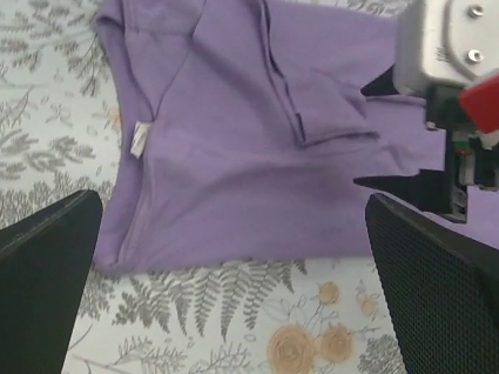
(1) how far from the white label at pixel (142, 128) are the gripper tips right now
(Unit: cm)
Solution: about 21.8cm
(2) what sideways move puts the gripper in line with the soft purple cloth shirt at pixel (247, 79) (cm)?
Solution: right: 1.2cm
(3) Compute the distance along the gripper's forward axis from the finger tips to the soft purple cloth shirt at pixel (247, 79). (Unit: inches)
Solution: about 8.9in
